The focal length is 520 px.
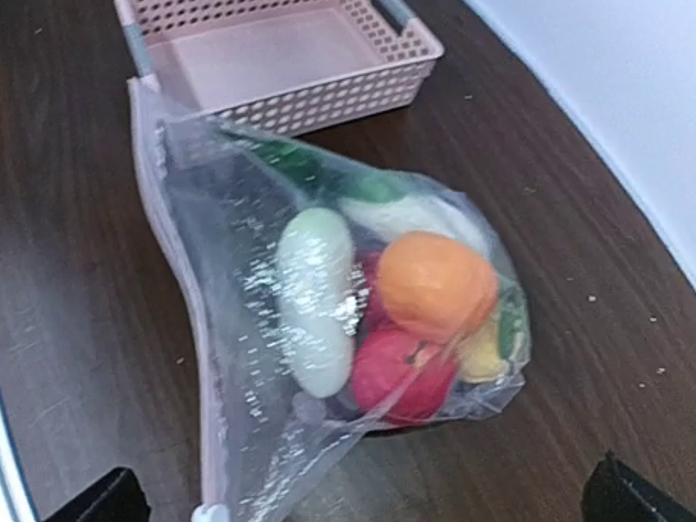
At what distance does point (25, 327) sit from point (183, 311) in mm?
140

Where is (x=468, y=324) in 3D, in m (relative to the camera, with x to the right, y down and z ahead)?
(0.076, 0.041, 0.323)

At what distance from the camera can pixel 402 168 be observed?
518mm

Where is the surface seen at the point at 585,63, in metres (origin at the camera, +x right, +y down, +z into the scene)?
(0.314, -0.257, 0.596)

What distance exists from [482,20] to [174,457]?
0.678 meters

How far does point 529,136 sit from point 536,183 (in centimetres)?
7.2

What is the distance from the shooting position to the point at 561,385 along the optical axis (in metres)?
0.438

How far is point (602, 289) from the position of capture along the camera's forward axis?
1.629 ft

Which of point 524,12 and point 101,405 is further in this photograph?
point 524,12

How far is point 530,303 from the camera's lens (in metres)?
0.472

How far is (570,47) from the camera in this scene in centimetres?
60.7

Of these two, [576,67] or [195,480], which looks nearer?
[195,480]

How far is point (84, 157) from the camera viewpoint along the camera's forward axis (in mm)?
454

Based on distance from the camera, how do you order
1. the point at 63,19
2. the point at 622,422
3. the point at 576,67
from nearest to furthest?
the point at 622,422 → the point at 63,19 → the point at 576,67

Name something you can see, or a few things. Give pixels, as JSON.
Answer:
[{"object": "zipper", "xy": [209, 388]}]

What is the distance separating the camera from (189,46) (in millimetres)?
541

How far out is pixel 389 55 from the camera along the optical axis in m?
0.560

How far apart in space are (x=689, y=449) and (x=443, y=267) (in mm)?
366
